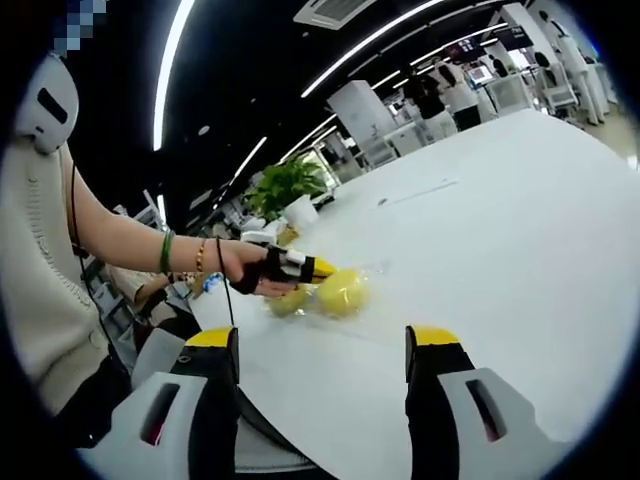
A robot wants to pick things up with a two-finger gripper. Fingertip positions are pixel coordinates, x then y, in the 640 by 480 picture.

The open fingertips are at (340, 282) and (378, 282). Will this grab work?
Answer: Yes

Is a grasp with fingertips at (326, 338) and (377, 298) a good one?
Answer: No

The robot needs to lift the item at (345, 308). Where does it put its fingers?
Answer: [[324, 311], [368, 277]]

